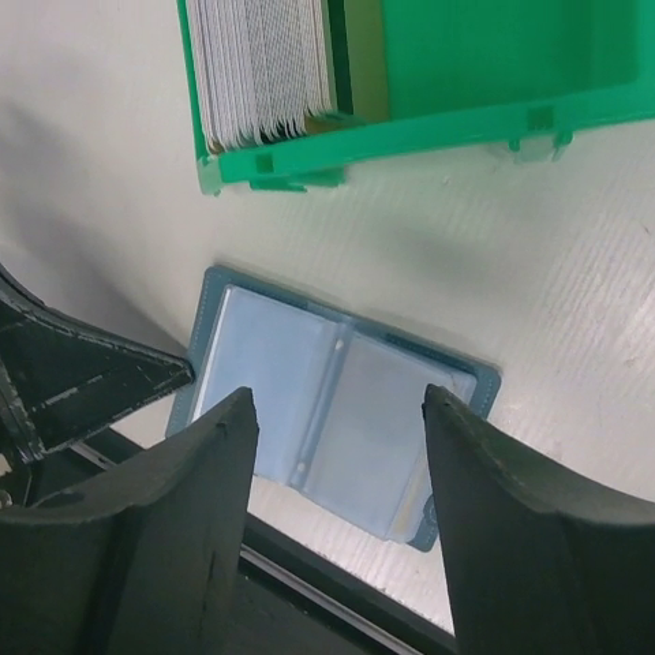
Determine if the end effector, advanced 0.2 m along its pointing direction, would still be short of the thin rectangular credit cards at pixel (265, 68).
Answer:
no
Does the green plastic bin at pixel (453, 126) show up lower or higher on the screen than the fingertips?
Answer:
higher
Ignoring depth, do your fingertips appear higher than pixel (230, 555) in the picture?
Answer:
yes
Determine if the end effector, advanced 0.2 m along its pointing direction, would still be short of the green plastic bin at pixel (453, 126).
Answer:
no
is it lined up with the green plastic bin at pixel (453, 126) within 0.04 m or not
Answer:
no
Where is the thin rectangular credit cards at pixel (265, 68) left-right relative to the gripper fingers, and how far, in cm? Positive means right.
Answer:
-2.8
